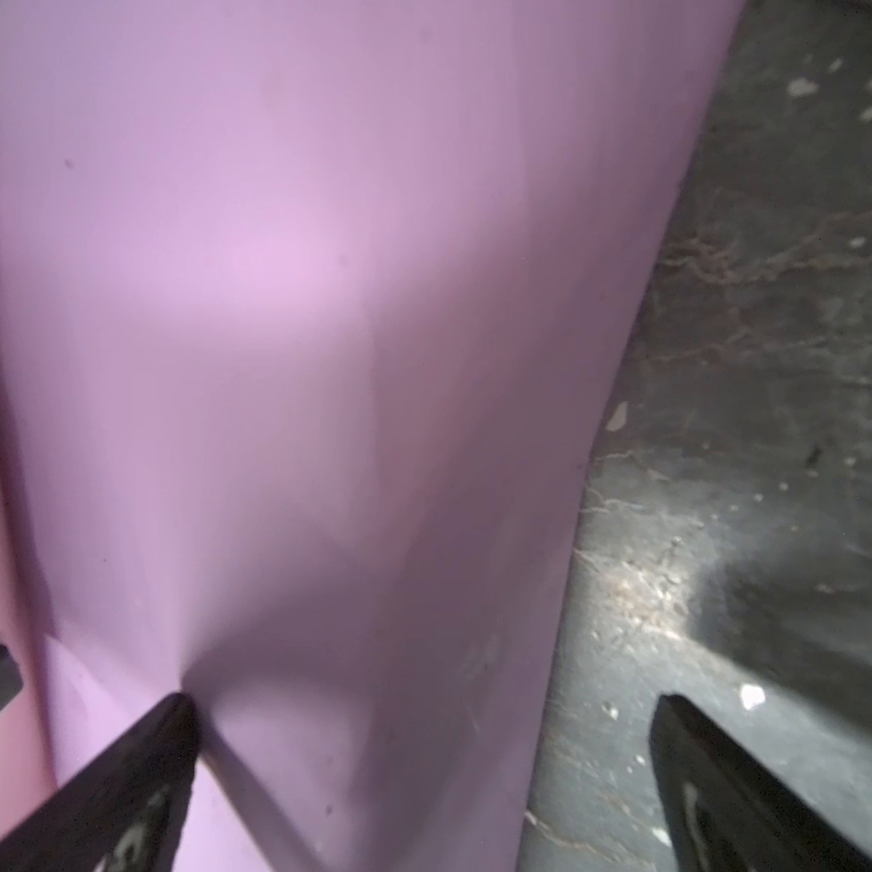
finger-to-dented lilac paper at pixel (321,216) gap (cm): 8.5
